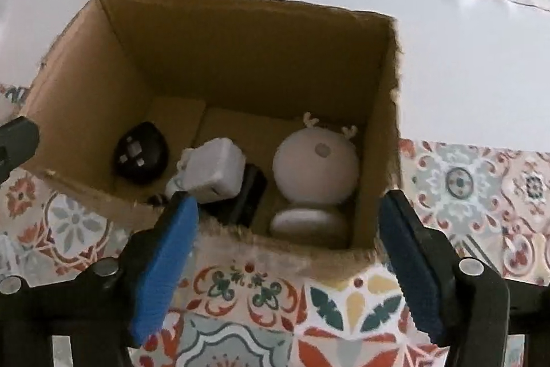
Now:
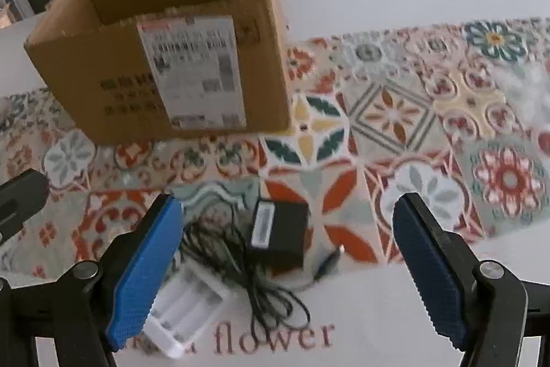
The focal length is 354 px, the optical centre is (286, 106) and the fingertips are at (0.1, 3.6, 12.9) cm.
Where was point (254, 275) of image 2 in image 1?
out of view
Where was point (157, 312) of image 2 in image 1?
out of view
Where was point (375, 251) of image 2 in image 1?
out of view
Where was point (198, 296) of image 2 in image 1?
out of view
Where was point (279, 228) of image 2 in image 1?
out of view
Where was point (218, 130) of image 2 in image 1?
[258, 254]
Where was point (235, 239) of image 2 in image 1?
out of view
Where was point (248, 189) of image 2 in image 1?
[278, 345]
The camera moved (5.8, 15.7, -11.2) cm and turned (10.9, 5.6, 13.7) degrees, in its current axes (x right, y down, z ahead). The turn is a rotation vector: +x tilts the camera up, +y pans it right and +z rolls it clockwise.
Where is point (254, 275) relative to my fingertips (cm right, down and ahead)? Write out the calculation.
In image 1: out of view, so can't triangulate
Depth: about 23.4 cm
Right of the camera: about -2.3 cm
Down from the camera: about 12.2 cm
Offset = (right, down, depth) - fingertips = (-2.3, 12.2, 23.4) - (0.1, 3.6, 12.9) = (-2.4, 8.6, 10.5) cm
Would the fingertips close on that exact spot? no
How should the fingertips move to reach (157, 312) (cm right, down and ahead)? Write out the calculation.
In image 1: out of view, so can't triangulate
Depth: about 22.9 cm
Right of the camera: about -10.1 cm
Down from the camera: about 16.1 cm
Offset = (right, down, depth) - fingertips = (-10.1, 16.1, 22.9) - (0.1, 3.6, 12.9) = (-10.2, 12.5, 10.0) cm
Would the fingertips close on that exact spot? no
